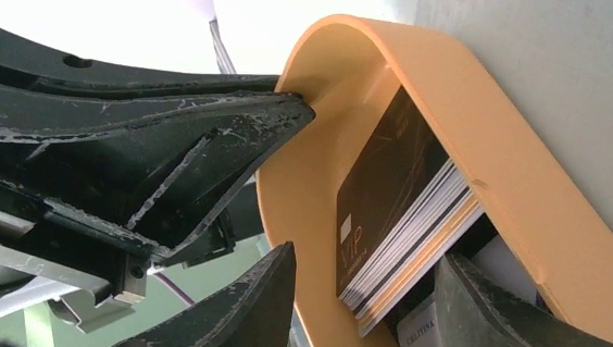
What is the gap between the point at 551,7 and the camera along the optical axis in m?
0.11

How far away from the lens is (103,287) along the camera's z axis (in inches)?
7.21

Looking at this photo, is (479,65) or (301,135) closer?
(479,65)

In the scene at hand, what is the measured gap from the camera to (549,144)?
124 mm

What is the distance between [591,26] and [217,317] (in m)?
0.10

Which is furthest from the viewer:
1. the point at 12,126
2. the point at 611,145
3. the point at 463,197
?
the point at 12,126

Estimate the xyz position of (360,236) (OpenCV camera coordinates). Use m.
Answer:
(0.022, 0.025, 0.183)

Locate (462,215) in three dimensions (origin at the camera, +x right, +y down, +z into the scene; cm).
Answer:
(4.4, 1.2, 12.9)

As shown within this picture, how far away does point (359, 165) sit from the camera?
194 mm

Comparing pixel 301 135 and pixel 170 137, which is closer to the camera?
pixel 170 137

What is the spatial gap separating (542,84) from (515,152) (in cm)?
2.3

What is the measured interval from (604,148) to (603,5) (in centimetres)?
3.3

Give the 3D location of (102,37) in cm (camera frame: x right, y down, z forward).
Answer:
(-27.3, -18.3, 68.6)

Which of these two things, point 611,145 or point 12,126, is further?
point 12,126

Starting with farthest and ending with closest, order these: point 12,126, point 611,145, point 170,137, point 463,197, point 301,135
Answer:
1. point 301,135
2. point 170,137
3. point 12,126
4. point 463,197
5. point 611,145

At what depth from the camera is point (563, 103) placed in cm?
11.5

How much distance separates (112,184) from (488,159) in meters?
0.13

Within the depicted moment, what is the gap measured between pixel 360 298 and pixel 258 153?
70 mm

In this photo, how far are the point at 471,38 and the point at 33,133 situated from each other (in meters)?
0.14

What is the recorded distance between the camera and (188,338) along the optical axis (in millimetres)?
77

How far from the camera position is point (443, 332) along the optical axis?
0.390 ft

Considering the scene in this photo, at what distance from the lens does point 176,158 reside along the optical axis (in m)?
0.18

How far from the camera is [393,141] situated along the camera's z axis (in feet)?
0.55
